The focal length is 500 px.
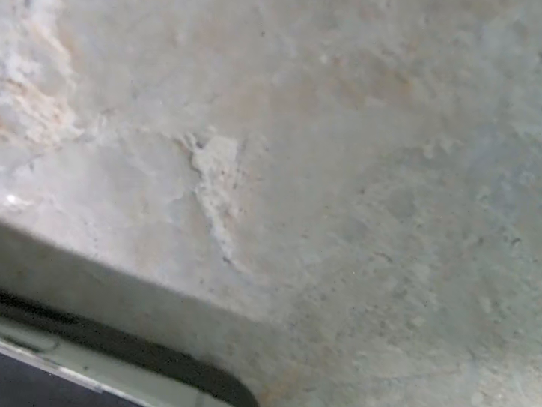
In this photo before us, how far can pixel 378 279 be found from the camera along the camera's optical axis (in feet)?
0.318

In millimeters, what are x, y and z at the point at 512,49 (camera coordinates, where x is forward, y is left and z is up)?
(88, -38, 23)

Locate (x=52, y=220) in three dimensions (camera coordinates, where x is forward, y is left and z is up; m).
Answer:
(0.089, 0.040, -0.003)

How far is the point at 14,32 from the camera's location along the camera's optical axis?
81 mm

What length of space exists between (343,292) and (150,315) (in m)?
0.037

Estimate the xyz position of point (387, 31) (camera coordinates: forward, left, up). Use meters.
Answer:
(0.086, -0.018, 0.026)

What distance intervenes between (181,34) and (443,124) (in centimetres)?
4.6

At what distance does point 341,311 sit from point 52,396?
0.059 metres

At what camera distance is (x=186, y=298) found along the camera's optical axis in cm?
9.5

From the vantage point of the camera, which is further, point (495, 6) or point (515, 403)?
point (515, 403)

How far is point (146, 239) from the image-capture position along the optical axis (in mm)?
92

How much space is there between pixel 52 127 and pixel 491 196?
78 mm

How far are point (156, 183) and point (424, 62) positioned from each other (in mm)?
49

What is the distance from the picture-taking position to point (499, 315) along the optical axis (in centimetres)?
10.1

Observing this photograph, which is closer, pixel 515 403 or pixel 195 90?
pixel 195 90

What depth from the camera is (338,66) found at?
0.283 feet

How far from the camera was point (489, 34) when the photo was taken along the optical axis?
8.7cm

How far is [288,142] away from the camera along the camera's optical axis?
8.9cm

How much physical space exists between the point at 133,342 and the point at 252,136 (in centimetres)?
4.4

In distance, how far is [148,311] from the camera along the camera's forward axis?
3.76 inches

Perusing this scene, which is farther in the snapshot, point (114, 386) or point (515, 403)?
point (515, 403)
